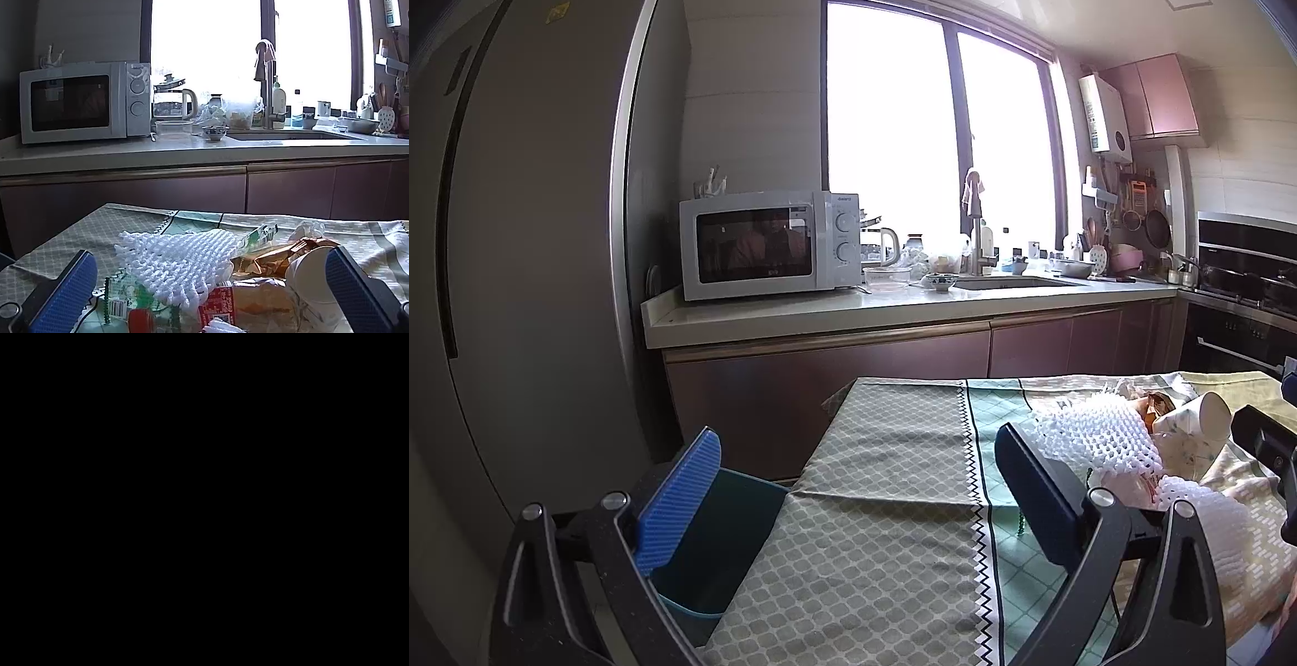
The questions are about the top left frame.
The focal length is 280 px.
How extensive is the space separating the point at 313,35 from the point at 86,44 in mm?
1324

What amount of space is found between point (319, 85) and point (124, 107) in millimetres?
1289

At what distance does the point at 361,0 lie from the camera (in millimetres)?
1512

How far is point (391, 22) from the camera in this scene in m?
1.450

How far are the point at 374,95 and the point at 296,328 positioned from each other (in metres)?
1.766

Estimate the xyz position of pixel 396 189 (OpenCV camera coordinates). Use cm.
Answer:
(84.4, 9.4, 103.0)

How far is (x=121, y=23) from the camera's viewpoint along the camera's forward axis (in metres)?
1.134

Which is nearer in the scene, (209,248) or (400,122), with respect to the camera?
(209,248)

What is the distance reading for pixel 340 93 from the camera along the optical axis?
1.687 metres

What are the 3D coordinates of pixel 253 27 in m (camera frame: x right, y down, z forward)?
(0.275, -0.774, 1.427)

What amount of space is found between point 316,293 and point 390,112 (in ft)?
5.860

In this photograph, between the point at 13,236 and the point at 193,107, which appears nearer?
the point at 13,236

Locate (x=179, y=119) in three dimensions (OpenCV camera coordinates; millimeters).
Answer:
(-109, -205, 1210)

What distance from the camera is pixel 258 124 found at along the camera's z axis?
4.391 feet

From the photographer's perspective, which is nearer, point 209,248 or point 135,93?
point 209,248

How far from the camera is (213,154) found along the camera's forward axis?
2.528ft

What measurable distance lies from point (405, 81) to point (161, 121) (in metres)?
1.761

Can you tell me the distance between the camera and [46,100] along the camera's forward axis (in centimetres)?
80.0

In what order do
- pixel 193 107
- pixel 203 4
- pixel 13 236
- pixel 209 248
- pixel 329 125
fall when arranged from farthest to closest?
pixel 329 125 → pixel 203 4 → pixel 193 107 → pixel 13 236 → pixel 209 248

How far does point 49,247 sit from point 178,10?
1329 mm

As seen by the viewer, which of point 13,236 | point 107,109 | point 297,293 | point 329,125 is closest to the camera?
point 297,293

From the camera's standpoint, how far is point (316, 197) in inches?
35.25

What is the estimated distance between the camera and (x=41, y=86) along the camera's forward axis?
0.783m
